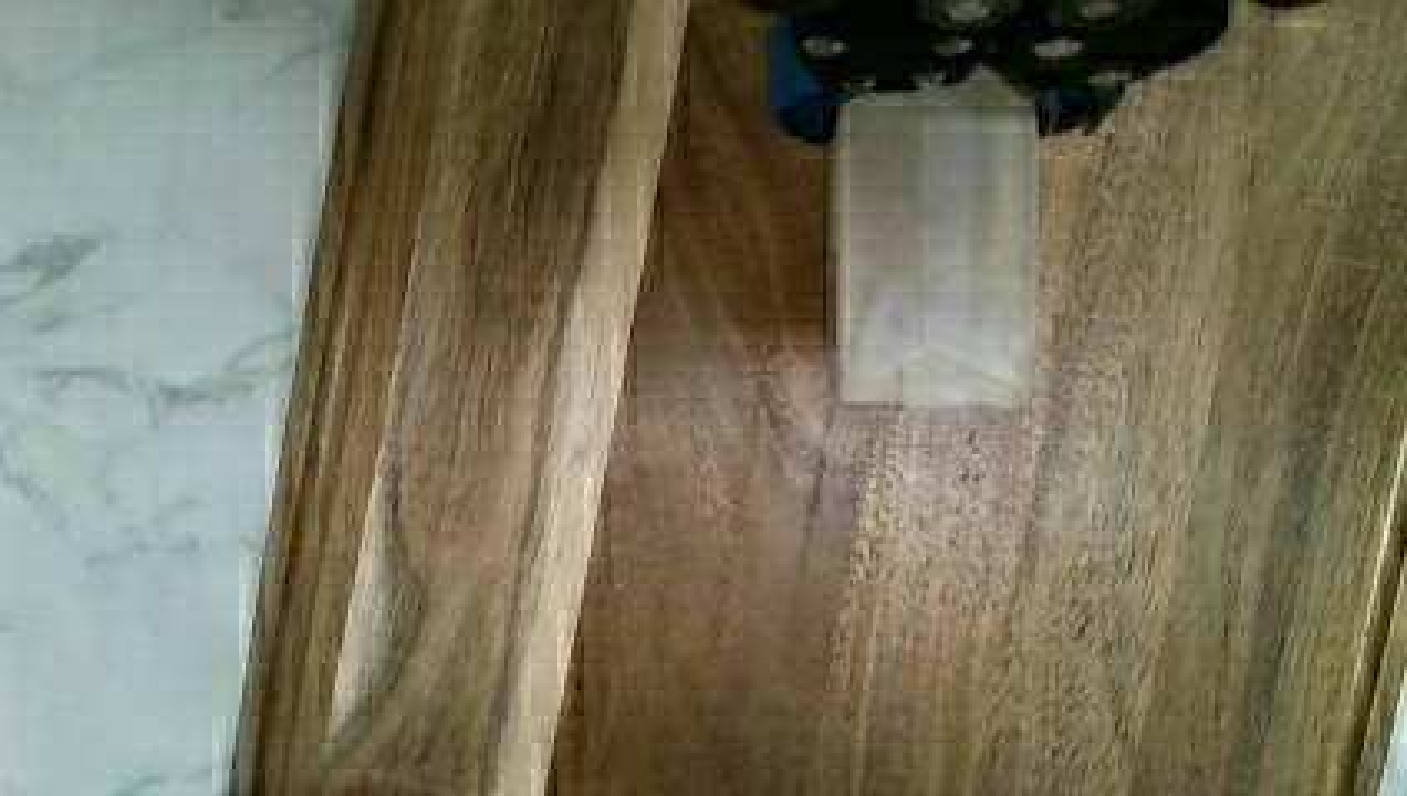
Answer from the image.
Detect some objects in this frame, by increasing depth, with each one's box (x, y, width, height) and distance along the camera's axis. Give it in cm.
wooden cutting board: [554, 0, 853, 796], 28.4 cm
wooden cutting board: [232, 0, 455, 796], 28.7 cm

